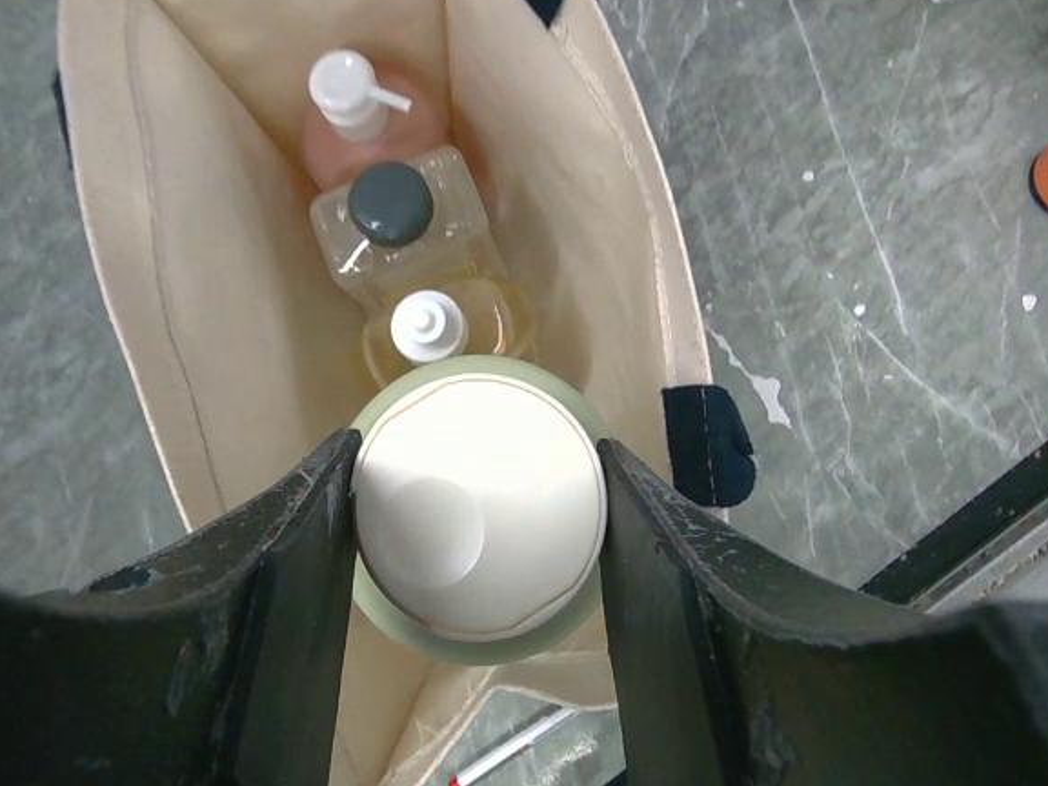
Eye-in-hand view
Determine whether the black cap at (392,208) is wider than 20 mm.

Yes

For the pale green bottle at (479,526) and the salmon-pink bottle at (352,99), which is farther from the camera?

The salmon-pink bottle

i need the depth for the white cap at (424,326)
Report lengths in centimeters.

28.7 cm

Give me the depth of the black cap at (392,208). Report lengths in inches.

11.8 in

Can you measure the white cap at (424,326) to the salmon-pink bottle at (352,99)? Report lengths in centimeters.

11.5 cm

